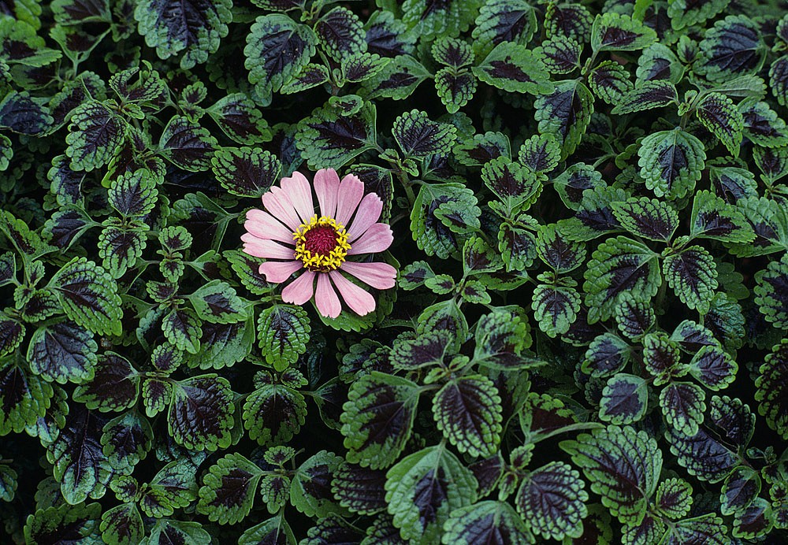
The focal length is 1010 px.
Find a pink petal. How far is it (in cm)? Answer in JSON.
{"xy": [265, 248], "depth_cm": 39.3}
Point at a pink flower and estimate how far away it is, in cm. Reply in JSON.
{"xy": [321, 241], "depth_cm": 40.1}
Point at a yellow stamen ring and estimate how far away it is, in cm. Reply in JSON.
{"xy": [321, 244], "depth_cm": 40.0}
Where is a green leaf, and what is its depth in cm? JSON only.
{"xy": [618, 468], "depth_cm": 35.9}
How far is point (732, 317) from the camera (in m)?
0.396
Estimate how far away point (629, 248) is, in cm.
38.9
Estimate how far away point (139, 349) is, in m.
0.403
